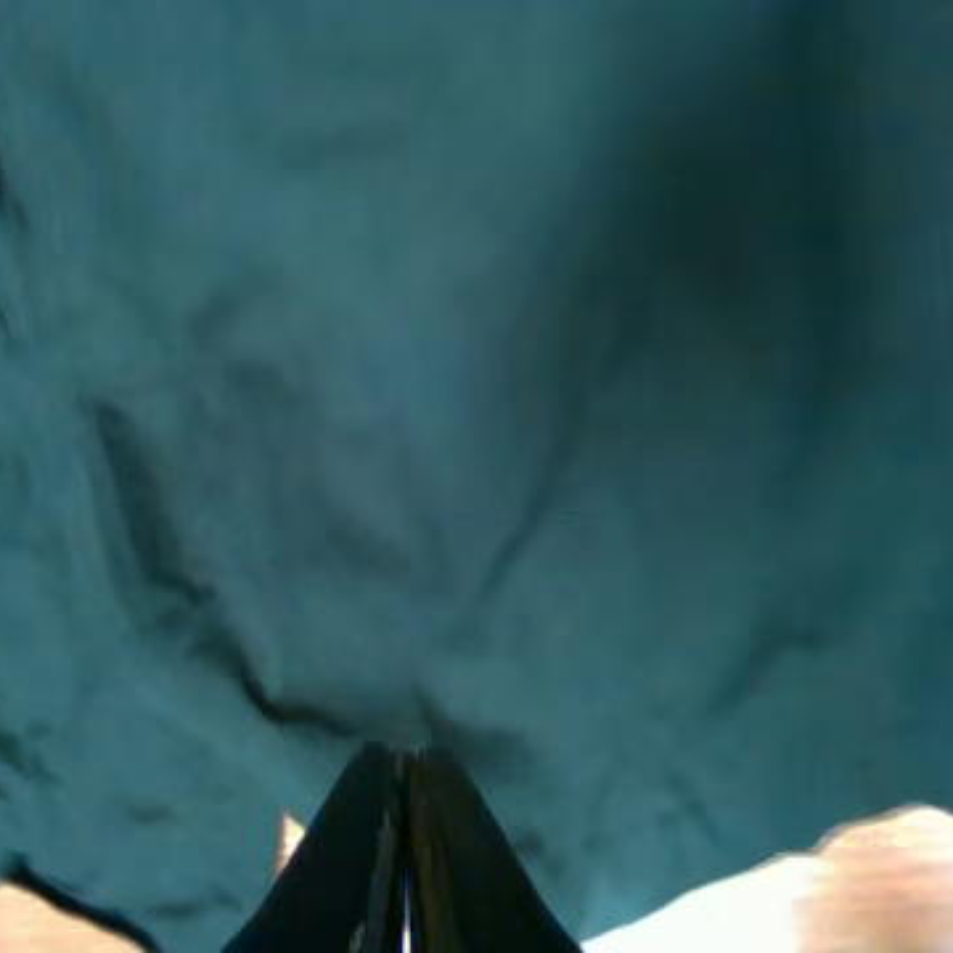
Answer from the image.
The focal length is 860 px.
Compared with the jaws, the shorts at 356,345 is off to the left.
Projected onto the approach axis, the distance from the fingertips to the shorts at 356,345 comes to 17.8 cm.
